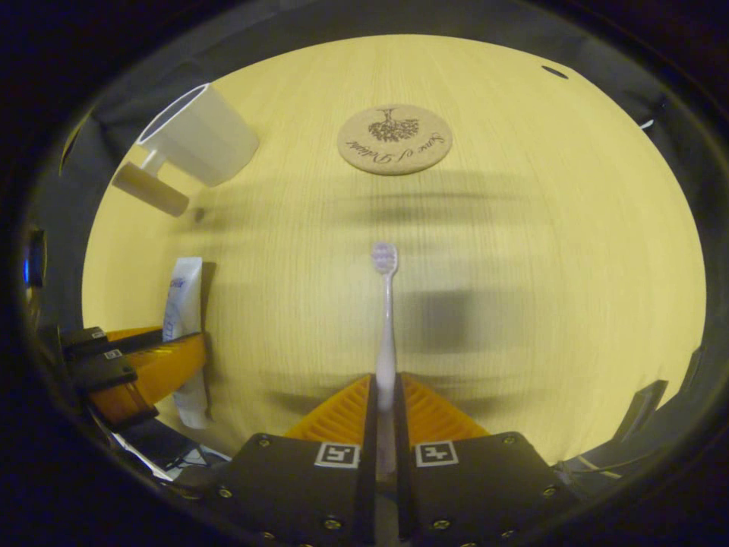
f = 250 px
From the camera's viewpoint, the farther of the point at (301, 160) and the point at (549, 281) is the point at (301, 160).
By my estimate, the point at (544, 355) is 4.5 inches from the camera.
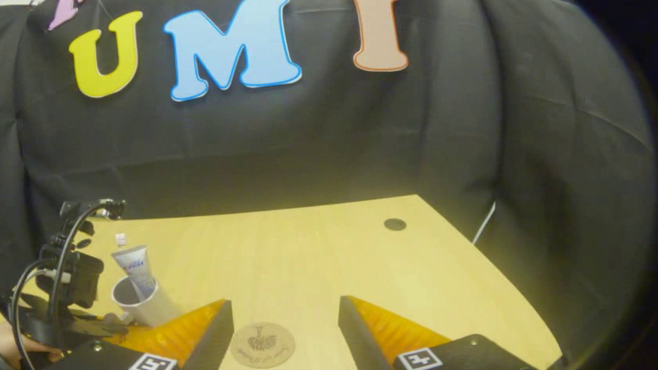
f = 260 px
From the camera's viewpoint, the farther of the point at (371, 284) and the point at (335, 148) is the point at (335, 148).
By my estimate, the point at (200, 73) is 20.9 inches from the camera.
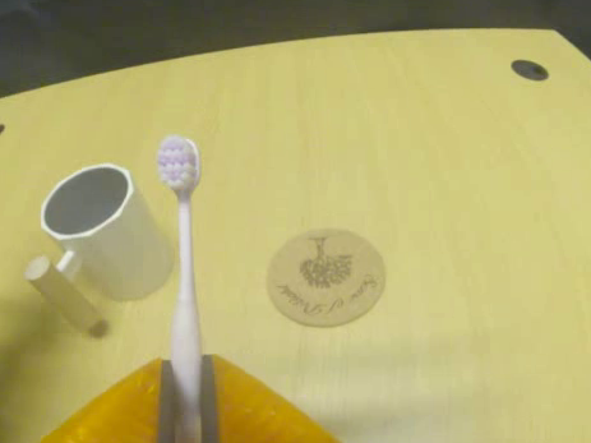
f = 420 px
From the camera's viewpoint, the farther of the point at (402, 135) and the point at (190, 17) is the point at (190, 17).
By my estimate, the point at (379, 8) is 21.3 inches from the camera.
